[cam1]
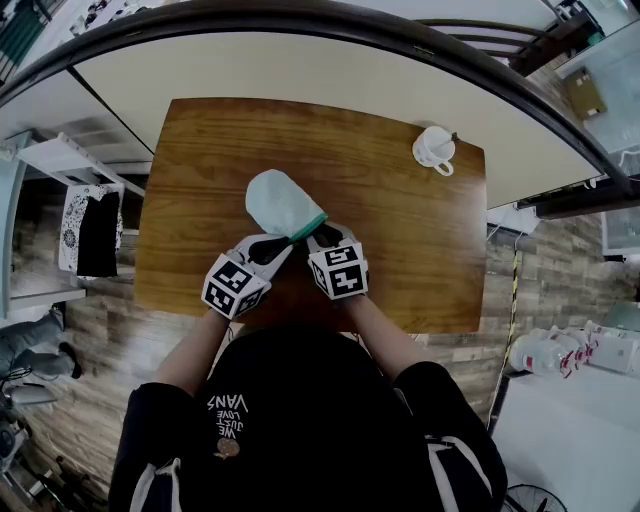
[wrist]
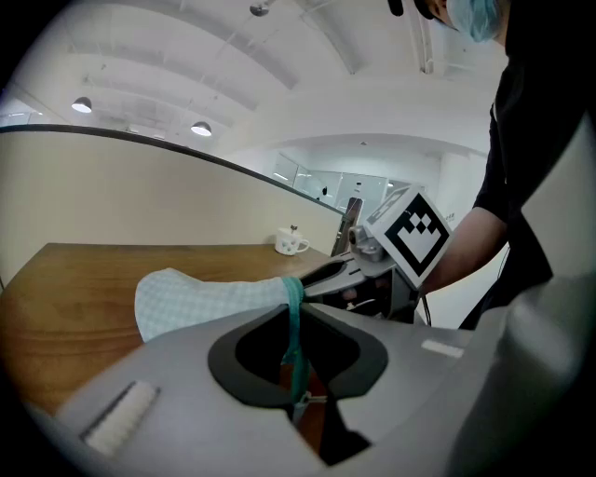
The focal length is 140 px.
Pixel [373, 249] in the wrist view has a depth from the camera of 13 centimeters.
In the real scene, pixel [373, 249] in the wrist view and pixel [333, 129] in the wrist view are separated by 276 centimeters, point to point.
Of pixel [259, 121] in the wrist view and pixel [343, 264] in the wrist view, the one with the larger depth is pixel [259, 121] in the wrist view.
